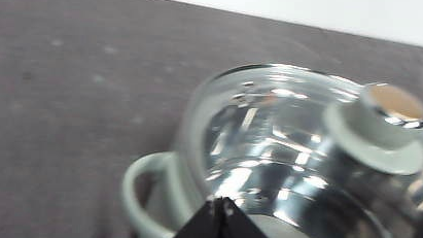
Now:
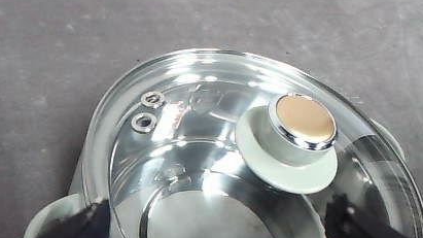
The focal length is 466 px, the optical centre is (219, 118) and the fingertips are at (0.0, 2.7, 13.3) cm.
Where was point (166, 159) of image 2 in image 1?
[252, 172]
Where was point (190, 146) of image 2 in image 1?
[273, 166]
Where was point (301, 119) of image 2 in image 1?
[395, 105]
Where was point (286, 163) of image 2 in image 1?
[378, 145]
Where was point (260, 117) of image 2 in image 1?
[353, 109]
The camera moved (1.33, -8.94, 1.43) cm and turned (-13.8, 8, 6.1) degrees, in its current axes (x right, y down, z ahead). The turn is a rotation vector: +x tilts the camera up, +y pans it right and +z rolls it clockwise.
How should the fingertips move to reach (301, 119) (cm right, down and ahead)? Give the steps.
Same point in image 1: (395, 105)
Lens distortion: small
Corrected for the turn = (395, 105) rotated by (13.8, -8, -6.1) degrees = (321, -23)
Shift in y = -23 - 119 = -142 px
Pixels from centre = -23 - 118 = -141 px
Depth = (focal length · move down - pixels from centre · move ahead) / shift = (466 · (-8.94) - (-141) · 1.43) / (-142) = (-4166.04 - (-201.63)) / (-142) = -3964.41 / (-142) = 27.9 cm
Right of the camera = (x - centre x) · depth / focal length = (301 - 219) · 27.9 / 466 = 4.9 cm
Down from the camera = (y - centre y) · depth / focal length = (119 - 118) · 27.9 / 466 = 0.1 cm
From the fingertips = (right, down, depth) - fingertips = (4.9, 0.1, 27.9) - (0.0, 2.7, 13.3) = (4.9, -2.6, 14.6) cm
Between the fingers? no
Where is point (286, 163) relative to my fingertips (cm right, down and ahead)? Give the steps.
Same point in image 1: (378, 145)
Lens distortion: small
Corrected for the turn = (378, 145) rotated by (13.8, -8, -6.1) degrees = (306, 19)
Shift in y = 19 - 163 = -144 px
Pixels from centre = 19 - 118 = -99 px
Depth = (focal length · move down - pixels from centre · move ahead) / shift = (466 · (-8.94) - (-99) · 1.43) / (-144) = (-4166.04 - (-141.57)) / (-144) = -4024.47 / (-144) = 27.9 cm
Right of the camera = (x - centre x) · depth / focal length = (286 - 219) · 27.9 / 466 = 4.0 cm
Down from the camera = (y - centre y) · depth / focal length = (163 - 118) · 27.9 / 466 = 2.7 cm
From the fingertips = (right, down, depth) - fingertips = (4.0, 2.7, 27.9) - (0.0, 2.7, 13.3) = (4.0, 0.0, 14.6) cm
Between the fingers? no
